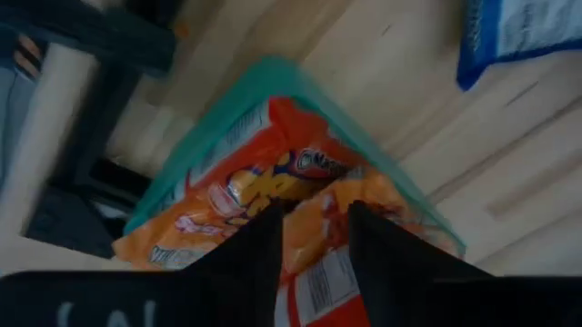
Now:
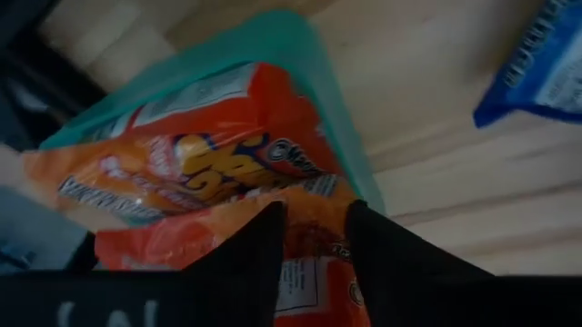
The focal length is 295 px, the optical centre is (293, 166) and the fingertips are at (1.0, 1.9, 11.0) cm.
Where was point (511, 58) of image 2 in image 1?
[467, 31]
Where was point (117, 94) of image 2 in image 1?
[161, 175]
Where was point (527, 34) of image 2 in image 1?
[470, 10]
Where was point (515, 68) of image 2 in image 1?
[470, 36]
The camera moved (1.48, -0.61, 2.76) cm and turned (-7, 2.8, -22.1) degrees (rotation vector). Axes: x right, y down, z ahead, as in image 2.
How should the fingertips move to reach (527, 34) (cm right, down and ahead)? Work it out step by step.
Same point in image 1: (470, 10)
Lens distortion: small
With the camera's turn undone = (470, 10) rotated by (7, -2.8, 22.1) degrees = (514, 48)
Shift in y = 48 - 34 = 14 px
Pixels from centre = 48 - 166 = -118 px
Depth = (focal length * move down - pixels from centre * move ahead) / shift = (295 * (-0.61) - (-118) * 2.76) / 14 = (-179.95 - (-325.68)) / 14 = 145.73 / 14 = 10.4 cm
Right of the camera: about 8.4 cm
Down from the camera: about -4.7 cm
From the fingertips = (right, down, depth) - fingertips = (8.4, -4.7, 10.4) - (1.0, 1.9, 11.0) = (7.4, -6.6, -0.6) cm
Between the fingers? no
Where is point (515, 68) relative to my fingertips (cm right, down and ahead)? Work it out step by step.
Same point in image 1: (470, 36)
Lens distortion: small
With the camera's turn undone = (470, 36) rotated by (7, -2.8, 22.1) degrees = (502, 73)
Shift in x = 502 - 515 = -13 px
Pixels from centre = 502 - 293 = 209 px
Depth = (focal length * move right - pixels from centre * move ahead) / shift = (295 * 1.48 - 209 * 2.76) / (-13) = (436.6 - 576.84) / (-13) = -140.24 / (-13) = 10.8 cm
Right of the camera = (x - centre x) * depth / focal length = (515 - 293) * 10.8 / 295 = 8.1 cm
Down from the camera = (y - centre y) * depth / focal length = (68 - 166) * 10.8 / 295 = -3.6 cm
From the fingertips = (right, down, depth) - fingertips = (8.1, -3.6, 10.8) - (1.0, 1.9, 11.0) = (7.1, -5.5, -0.2) cm
Between the fingers? no
